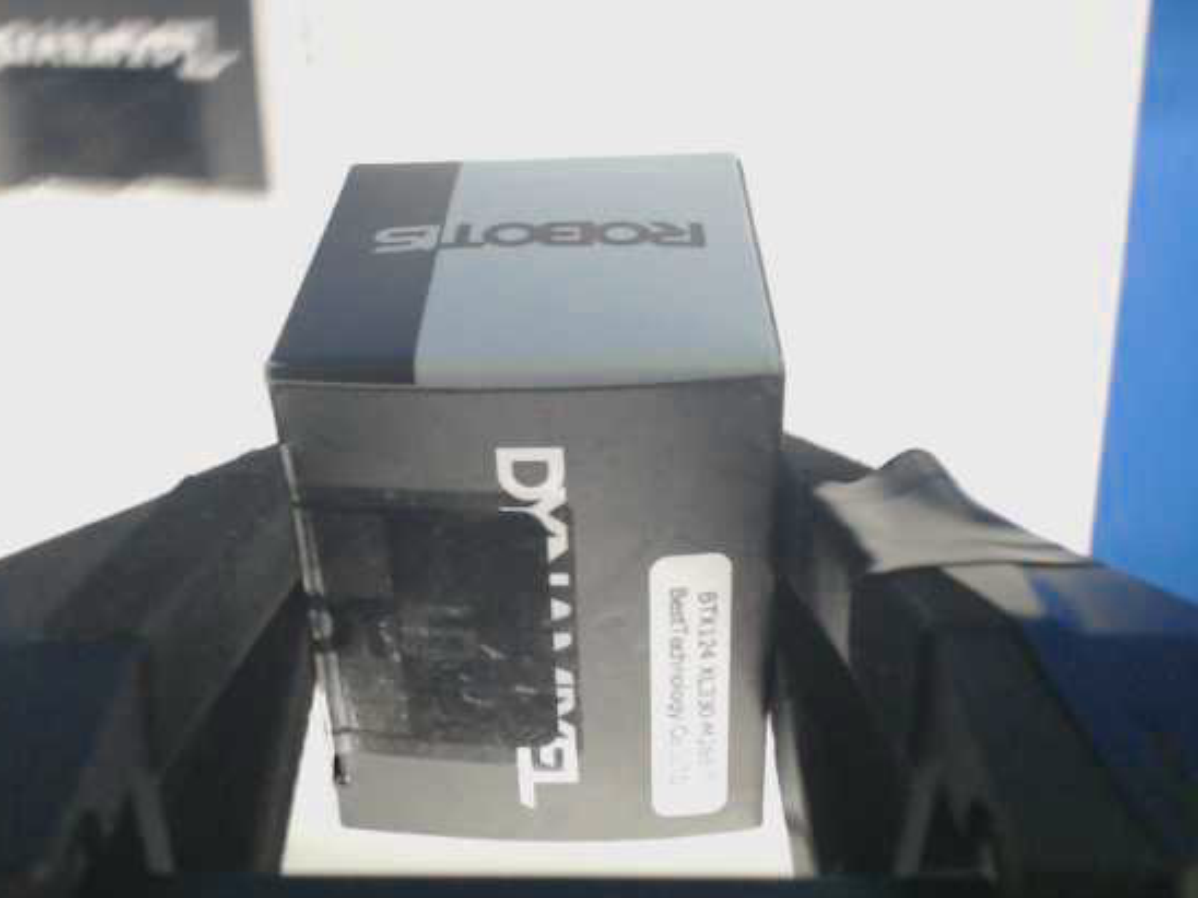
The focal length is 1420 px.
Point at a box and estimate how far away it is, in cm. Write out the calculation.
Pixel: (530, 379)
Edges: (295, 507), (769, 493)
Size in the image = √((769 - 295)² + (507 - 493)²) = 474 px
Real size ≈ 4.3 cm
Depth = focal length · real size / size in the image = 1420 · 4.3 / 474 = 12.9 cm
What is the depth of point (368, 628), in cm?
13.7
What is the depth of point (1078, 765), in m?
0.077
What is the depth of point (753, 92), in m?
0.259
